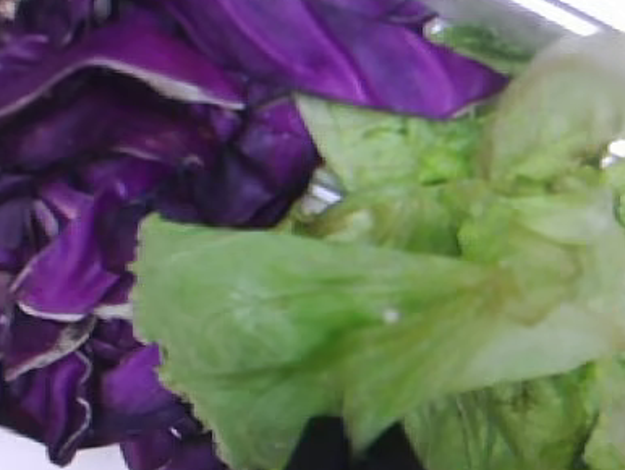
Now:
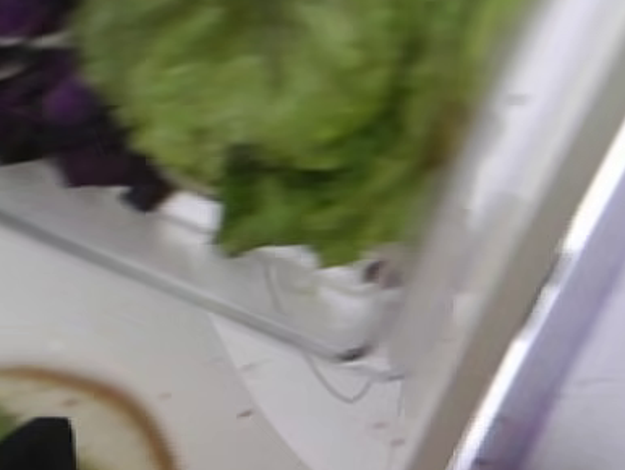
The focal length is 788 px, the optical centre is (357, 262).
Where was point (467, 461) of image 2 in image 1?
out of view
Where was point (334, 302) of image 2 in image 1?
out of view
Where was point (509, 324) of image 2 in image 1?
out of view
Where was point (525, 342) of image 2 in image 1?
out of view
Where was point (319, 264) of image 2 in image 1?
out of view
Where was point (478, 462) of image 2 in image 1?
out of view
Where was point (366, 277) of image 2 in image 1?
out of view
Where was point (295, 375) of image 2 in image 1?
out of view
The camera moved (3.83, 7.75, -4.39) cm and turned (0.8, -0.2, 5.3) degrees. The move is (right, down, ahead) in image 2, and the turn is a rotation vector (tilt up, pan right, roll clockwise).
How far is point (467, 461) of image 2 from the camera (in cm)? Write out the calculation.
In image 1: out of view, so can't triangulate
Depth ≈ 22.9 cm
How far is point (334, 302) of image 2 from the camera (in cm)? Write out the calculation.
In image 1: out of view, so can't triangulate
Depth ≈ 23.7 cm
